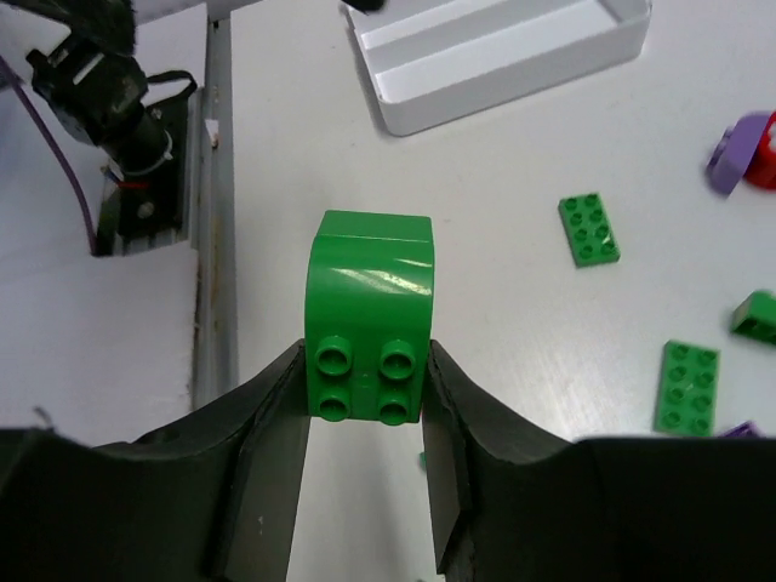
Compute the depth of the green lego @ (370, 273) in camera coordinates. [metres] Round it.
0.12
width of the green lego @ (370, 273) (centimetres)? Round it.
3
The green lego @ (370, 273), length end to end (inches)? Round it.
2
